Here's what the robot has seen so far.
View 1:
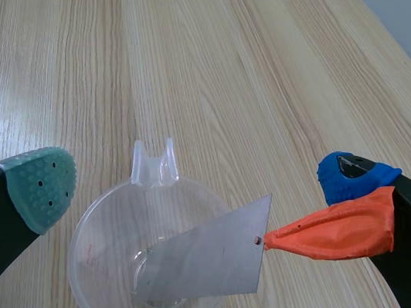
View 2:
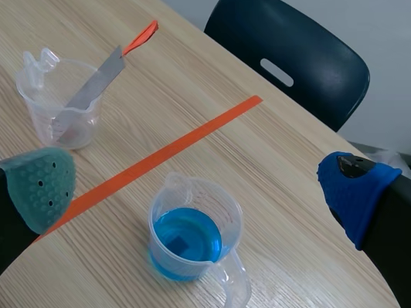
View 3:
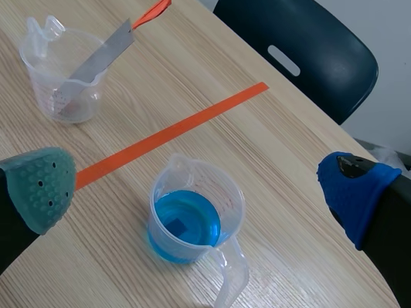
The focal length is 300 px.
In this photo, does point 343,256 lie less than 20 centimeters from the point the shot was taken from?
No
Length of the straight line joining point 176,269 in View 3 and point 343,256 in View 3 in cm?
23.5
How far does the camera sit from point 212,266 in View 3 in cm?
34.8
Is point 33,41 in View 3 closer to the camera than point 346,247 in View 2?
Yes
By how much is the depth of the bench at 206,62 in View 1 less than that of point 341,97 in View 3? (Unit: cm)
27.0
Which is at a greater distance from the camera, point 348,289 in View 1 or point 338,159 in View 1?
point 348,289 in View 1
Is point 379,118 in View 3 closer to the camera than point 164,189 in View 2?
No
